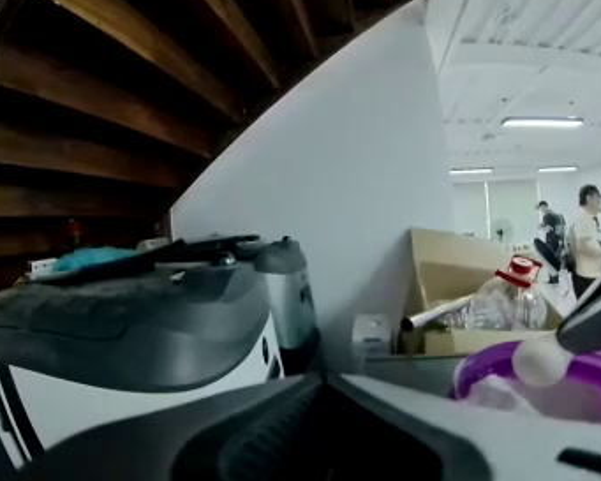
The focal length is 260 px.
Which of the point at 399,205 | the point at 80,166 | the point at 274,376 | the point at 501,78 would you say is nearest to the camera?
the point at 274,376

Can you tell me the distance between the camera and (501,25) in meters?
1.390

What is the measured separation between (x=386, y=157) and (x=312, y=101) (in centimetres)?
52.2

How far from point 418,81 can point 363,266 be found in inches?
43.76

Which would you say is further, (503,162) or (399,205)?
(503,162)

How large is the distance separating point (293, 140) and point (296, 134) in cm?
3.6

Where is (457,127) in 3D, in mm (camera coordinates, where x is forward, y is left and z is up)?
(3559, -2419, 1784)

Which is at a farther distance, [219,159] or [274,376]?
[219,159]

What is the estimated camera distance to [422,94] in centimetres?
130.2

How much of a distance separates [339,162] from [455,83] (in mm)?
2146

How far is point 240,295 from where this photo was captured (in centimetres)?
42.7

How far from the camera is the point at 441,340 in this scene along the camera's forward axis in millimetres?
638

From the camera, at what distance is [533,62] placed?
1564 millimetres

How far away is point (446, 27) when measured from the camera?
1.280 meters

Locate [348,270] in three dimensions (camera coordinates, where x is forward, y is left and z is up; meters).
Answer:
(1.447, -0.262, -0.167)

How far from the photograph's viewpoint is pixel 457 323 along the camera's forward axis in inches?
28.07

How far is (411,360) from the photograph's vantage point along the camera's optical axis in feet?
1.630

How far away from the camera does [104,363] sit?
0.242 meters

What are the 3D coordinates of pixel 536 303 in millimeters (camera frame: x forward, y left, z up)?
(612, -704, -192)

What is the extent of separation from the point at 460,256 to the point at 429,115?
2.629 feet

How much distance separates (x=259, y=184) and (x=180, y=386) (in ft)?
4.380

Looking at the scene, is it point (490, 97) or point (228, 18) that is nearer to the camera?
point (228, 18)

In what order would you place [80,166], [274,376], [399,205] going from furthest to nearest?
[399,205] > [80,166] > [274,376]
